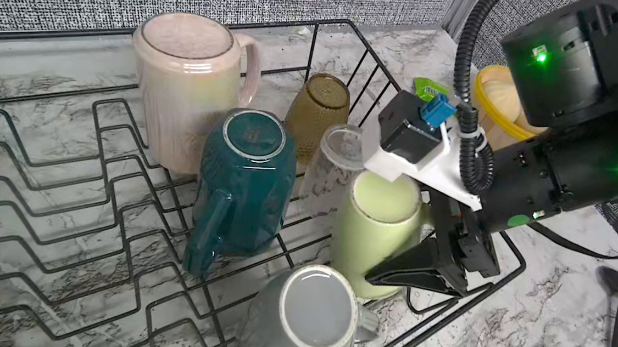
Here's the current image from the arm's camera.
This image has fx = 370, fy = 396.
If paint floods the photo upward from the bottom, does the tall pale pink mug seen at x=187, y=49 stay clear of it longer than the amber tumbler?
Yes.

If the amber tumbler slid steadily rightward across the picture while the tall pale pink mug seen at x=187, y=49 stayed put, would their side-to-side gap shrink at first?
No.

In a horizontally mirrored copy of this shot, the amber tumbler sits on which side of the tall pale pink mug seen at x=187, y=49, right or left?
Left.

